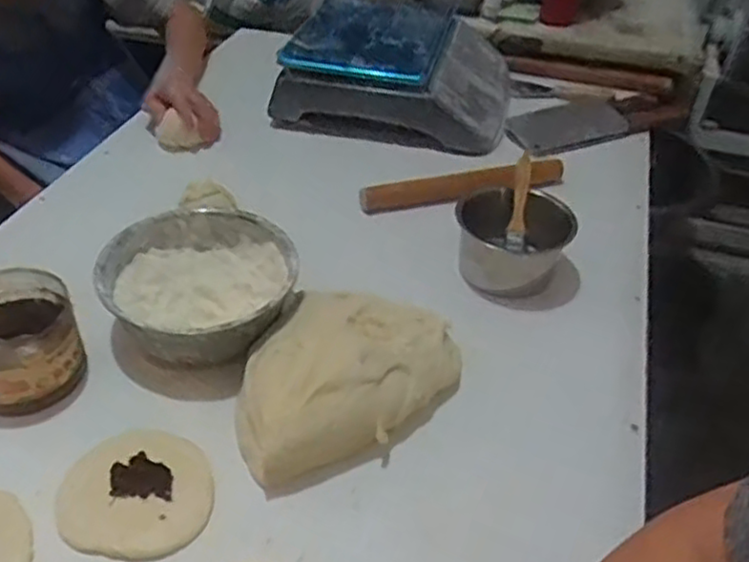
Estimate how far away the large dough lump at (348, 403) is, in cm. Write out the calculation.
Endpoints: (242, 377), (460, 376)
Physical size ≈ 21.2 cm
Size in pixels = √((460 − 242)² + (377 − 376)²) = 218 px
Focal length ≈ 710 px
Depth = focal length × physical size ÷ size in pixels = 710 × 21.2 ÷ 218 = 69.0 cm
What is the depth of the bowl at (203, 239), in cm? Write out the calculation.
Endpoints: (93, 279), (298, 279)
Physical size ≈ 22.0 cm
Size in pixels = 298 − 93 = 205 px
Depth = focal length × physical size ÷ size in pixels = 710 × 22.0 ÷ 205 = 76.2 cm
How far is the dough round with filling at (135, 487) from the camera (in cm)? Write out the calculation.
Endpoints: (57, 494), (214, 494)
Physical size ≈ 13.6 cm
Size in pixels = 214 − 57 = 157 px
Depth = focal length × physical size ÷ size in pixels = 710 × 13.6 ÷ 157 = 61.5 cm
